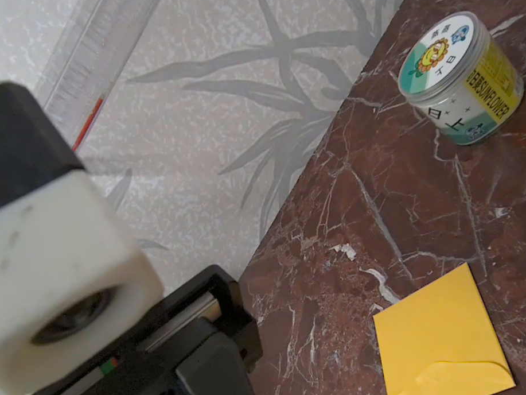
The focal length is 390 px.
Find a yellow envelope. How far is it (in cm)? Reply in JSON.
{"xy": [445, 367], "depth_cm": 33.0}
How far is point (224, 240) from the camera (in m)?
0.734
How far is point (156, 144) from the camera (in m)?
0.641
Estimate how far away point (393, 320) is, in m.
0.395
